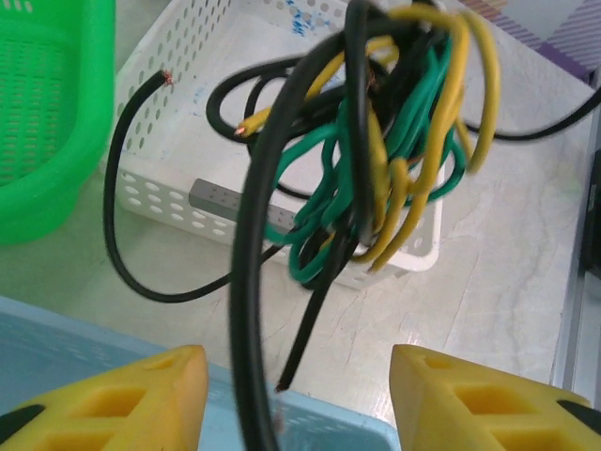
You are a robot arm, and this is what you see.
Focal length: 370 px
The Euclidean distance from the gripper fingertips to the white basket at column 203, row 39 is thirty-two centimetres.
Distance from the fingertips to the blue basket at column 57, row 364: eighteen centimetres.
